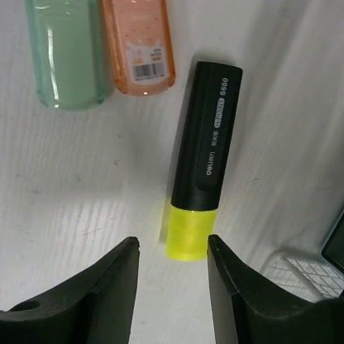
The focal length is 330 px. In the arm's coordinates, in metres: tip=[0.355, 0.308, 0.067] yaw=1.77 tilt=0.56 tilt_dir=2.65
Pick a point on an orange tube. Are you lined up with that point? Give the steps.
Orange tube: pixel (137, 46)
Going straight down, the gripper lands at: (149, 208)
Error right in the image ≈ -0.004 m
Error up in the image ≈ 0.081 m
Image right, in the arm's axes = (cos(yaw), sin(yaw)) = (cos(1.77), sin(1.77)) = (-0.198, 0.980)
Image up, in the arm's axes = (-sin(yaw), cos(yaw)) = (-0.980, -0.198)
Move = error right * image right + error up * image up = -0.004 * (-0.198, 0.980) + 0.081 * (-0.980, -0.198) = (-0.079, -0.020) m
Target = tip + move = (0.355, 0.308) + (-0.079, -0.020) = (0.276, 0.288) m
Length of the move = sqrt((-0.079)^2 + (-0.020)^2) = 0.081 m
Lined up (within 0.02 m)? 0.081 >= 0.02, so no
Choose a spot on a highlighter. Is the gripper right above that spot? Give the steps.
Highlighter: pixel (203, 140)
Going straight down, the gripper lands at: (149, 208)
Error right in the image ≈ 0.025 m
Error up in the image ≈ 0.039 m
Image right, in the arm's axes = (cos(yaw), sin(yaw)) = (cos(1.77), sin(1.77)) = (-0.198, 0.980)
Image up, in the arm's axes = (-sin(yaw), cos(yaw)) = (-0.980, -0.198)
Move = error right * image right + error up * image up = 0.025 * (-0.198, 0.980) + 0.039 * (-0.980, -0.198) = (-0.043, 0.017) m
Target = tip + move = (0.355, 0.308) + (-0.043, 0.017) = (0.312, 0.325) m
Length of the move = sqrt((-0.043)^2 + 0.017^2) = 0.046 m
Lined up (within 0.02 m)? 0.046 >= 0.02, so no
